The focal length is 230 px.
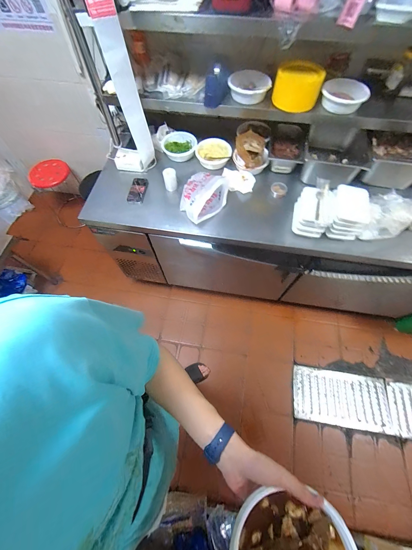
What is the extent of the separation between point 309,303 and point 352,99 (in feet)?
3.599

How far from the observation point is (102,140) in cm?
169.6

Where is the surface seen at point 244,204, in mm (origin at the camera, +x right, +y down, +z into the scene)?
(181, -327, 1054)

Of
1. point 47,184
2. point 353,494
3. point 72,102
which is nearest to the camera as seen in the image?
point 353,494

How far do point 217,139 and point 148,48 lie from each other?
19.93 inches

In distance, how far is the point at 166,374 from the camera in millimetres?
432

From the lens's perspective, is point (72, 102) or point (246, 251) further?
point (72, 102)

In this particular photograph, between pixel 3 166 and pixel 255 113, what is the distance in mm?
2388

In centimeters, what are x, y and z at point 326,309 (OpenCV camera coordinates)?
(84.2, 23.9, 157.7)

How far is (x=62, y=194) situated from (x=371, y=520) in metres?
3.116

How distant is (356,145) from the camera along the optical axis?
1069 millimetres

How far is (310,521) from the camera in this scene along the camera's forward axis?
32.8 cm

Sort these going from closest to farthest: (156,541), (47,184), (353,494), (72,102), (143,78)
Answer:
(156,541), (143,78), (353,494), (72,102), (47,184)

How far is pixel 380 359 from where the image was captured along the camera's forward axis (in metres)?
1.458

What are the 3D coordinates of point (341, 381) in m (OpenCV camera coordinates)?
(0.848, 0.670, 1.421)

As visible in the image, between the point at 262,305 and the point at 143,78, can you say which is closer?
the point at 143,78

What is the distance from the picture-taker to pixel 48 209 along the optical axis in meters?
2.128

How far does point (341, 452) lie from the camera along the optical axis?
4.140 ft

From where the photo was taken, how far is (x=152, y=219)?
0.995 metres

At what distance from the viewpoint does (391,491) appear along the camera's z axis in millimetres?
1166

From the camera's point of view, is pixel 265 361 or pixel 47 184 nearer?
pixel 265 361

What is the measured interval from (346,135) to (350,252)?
0.673 meters

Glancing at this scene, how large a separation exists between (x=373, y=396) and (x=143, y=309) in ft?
5.160
